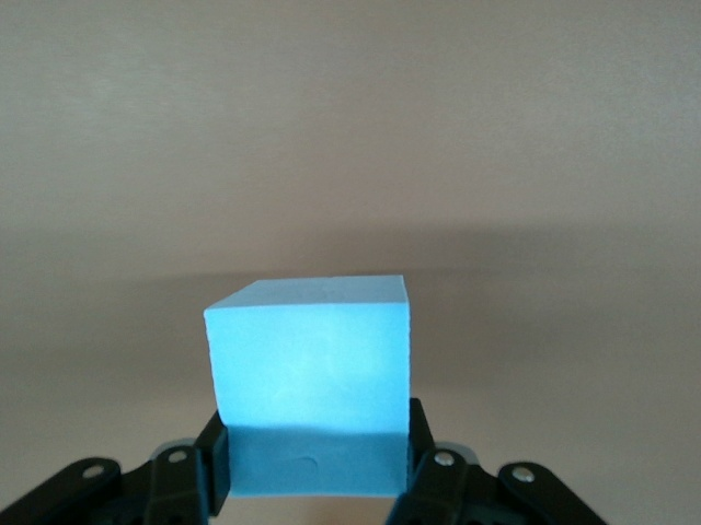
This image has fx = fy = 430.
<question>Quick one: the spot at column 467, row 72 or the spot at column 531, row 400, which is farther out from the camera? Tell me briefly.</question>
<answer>Farther: the spot at column 531, row 400</answer>
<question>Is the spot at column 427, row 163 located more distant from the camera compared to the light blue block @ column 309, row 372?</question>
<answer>yes</answer>
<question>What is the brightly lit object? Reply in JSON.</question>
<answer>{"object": "light blue block"}</answer>
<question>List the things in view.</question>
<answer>Light blue block, black gripper fingers, plain surface</answer>
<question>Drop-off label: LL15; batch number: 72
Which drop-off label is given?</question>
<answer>The drop-off label is LL15.</answer>
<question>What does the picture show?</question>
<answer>A light blue block sits between two black gripper fingers against a plain greyish-beige surface.</answer>
